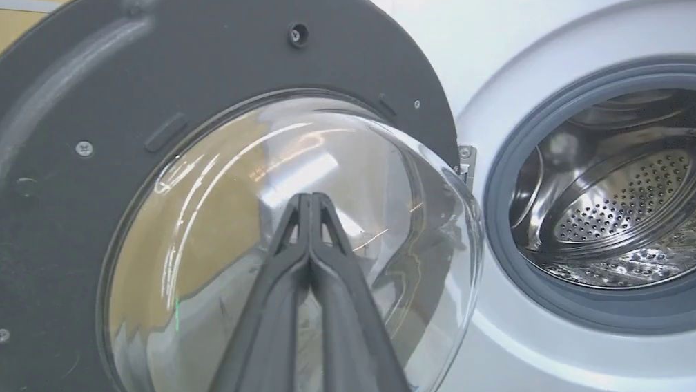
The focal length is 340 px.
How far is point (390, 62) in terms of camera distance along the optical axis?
28.3 centimetres

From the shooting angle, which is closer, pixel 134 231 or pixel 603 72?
pixel 134 231

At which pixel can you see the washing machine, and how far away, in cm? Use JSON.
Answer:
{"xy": [567, 27], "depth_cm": 36.9}

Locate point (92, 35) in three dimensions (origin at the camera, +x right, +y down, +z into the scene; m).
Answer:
(-0.130, -0.082, 0.154)

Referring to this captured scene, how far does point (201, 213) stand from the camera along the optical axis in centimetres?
17.9

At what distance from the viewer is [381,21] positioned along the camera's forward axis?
26.2 cm

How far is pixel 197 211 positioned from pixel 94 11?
11.5 cm

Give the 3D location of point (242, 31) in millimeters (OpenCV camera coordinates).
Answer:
(-64, -100, 195)

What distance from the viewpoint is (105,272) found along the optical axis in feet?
0.603

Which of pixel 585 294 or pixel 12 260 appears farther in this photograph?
pixel 585 294

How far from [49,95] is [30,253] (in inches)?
3.34

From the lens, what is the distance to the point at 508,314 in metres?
0.504

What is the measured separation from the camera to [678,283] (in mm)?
451

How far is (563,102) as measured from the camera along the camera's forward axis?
1.315ft

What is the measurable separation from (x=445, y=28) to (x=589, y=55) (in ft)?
0.516

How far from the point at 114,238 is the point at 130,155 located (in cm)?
4.9

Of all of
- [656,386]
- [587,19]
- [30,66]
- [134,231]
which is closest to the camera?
[30,66]

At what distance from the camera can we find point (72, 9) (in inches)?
5.76
